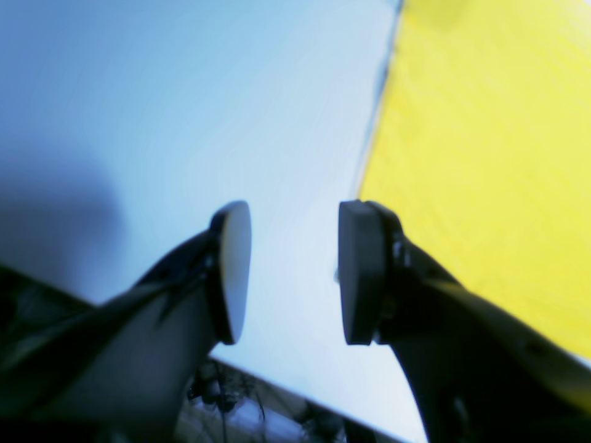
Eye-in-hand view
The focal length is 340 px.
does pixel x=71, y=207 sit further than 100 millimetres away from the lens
yes
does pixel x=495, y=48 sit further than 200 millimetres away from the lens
yes
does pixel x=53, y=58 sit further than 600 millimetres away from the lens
no
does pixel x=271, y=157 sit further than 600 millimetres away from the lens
no
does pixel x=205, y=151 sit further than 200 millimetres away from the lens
yes
